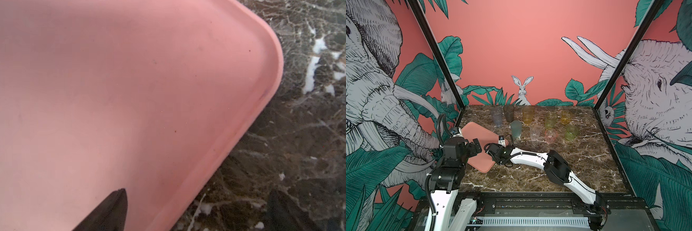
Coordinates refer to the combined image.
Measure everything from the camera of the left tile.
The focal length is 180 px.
The forward distance from the fingertips along the gripper's pointing direction to the salmon-pink tray at (82, 56) is 3.1 inches.
To center on the salmon-pink tray at (82, 56), the arm must translate left.
In the eye-in-hand camera, the up/down gap between the gripper's aim and the salmon-pink tray at (82, 56) is 2.0 inches up.
